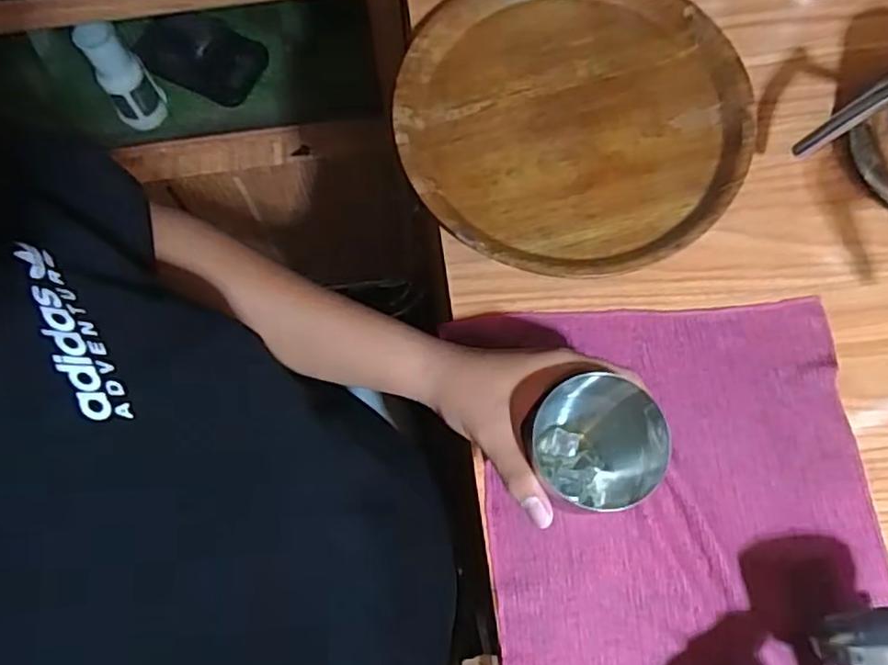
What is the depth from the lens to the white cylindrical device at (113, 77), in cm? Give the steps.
Edges: (88, 23), (155, 130)
Actual size across the line of sight ~ 20.3 cm
Size in the image = sqrt((155 - 88)**2 + (130 - 23)**2) = 126 px
Focal length ~ 650 px
Depth = focal length * actual size / size in the image = 650 * 20.3 / 126 = 104.7 cm
